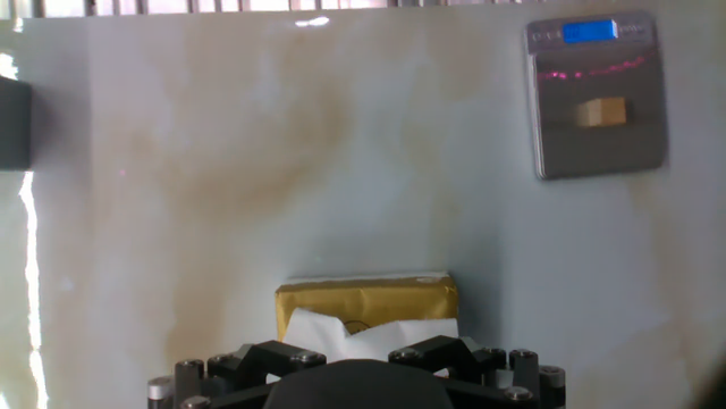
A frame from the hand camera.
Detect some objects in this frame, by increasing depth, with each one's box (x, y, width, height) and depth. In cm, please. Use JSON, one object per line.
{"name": "small wooden block", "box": [577, 98, 50, 29], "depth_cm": 40.1}
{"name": "digital kitchen scale", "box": [525, 11, 142, 169], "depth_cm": 40.2}

